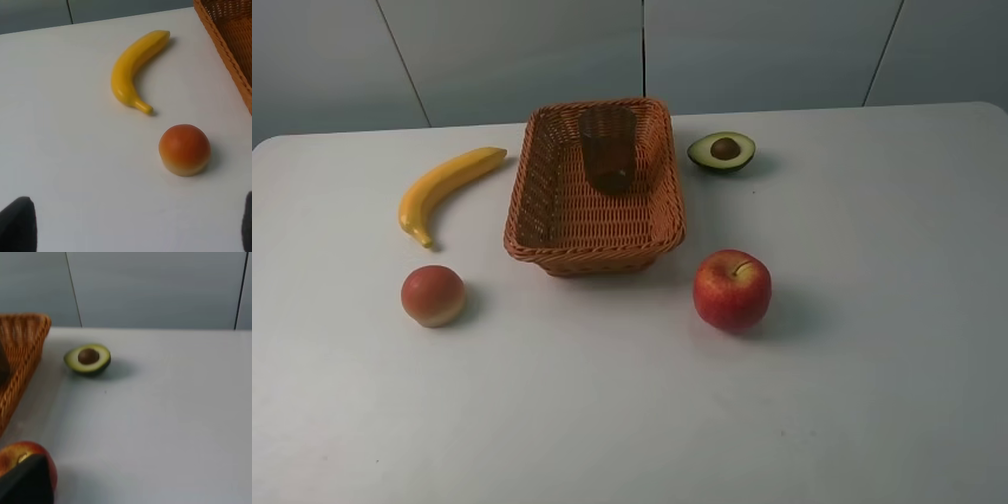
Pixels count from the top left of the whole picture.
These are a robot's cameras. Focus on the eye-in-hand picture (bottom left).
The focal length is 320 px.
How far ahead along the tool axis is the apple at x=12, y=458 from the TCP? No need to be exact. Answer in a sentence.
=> Along where the gripper points, the separation between its tips and the apple at x=12, y=458 is 22 cm.
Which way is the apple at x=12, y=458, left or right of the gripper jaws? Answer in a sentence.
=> Relative to the gripper, the apple at x=12, y=458 is on the left.
